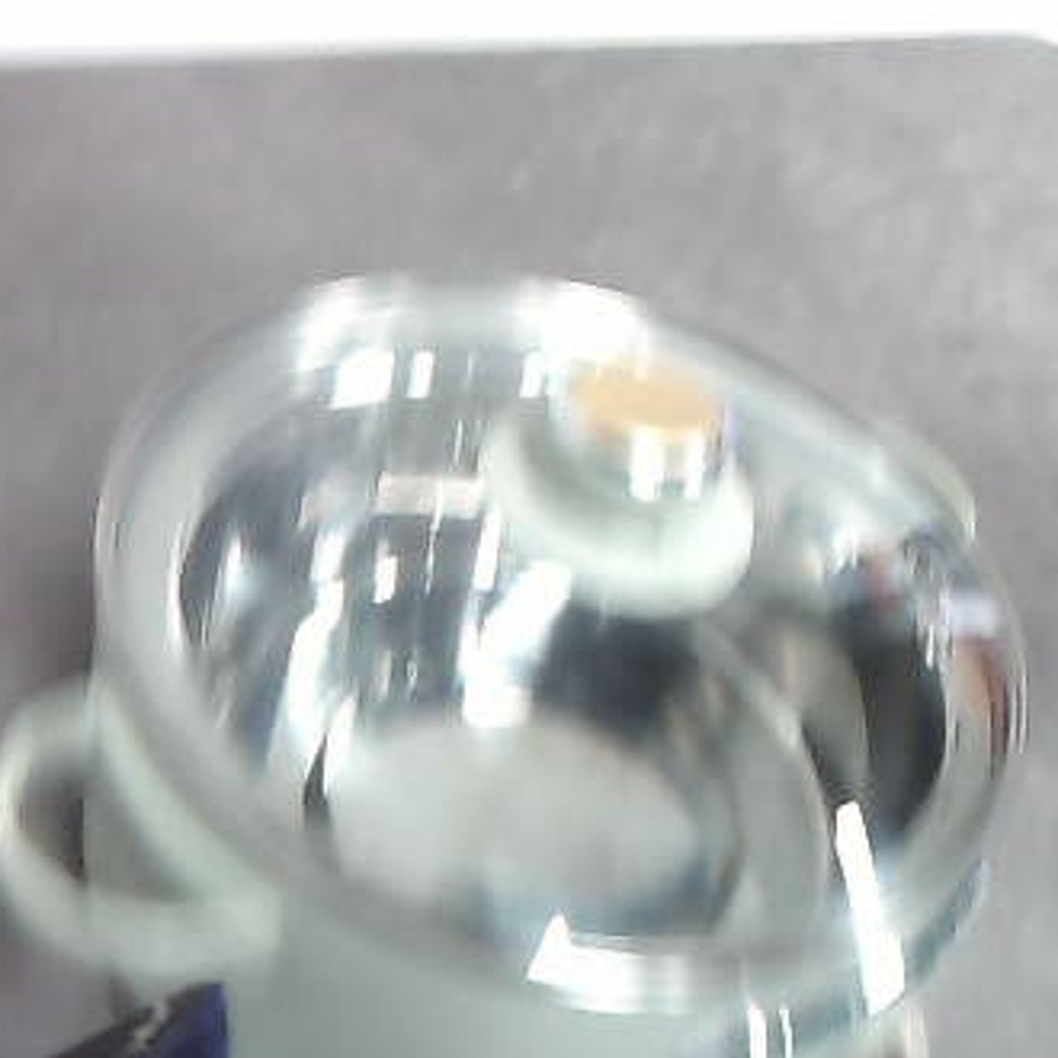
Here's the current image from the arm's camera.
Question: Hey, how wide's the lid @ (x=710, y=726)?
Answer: 23.4 cm

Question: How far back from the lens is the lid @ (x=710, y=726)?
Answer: 50.0 cm

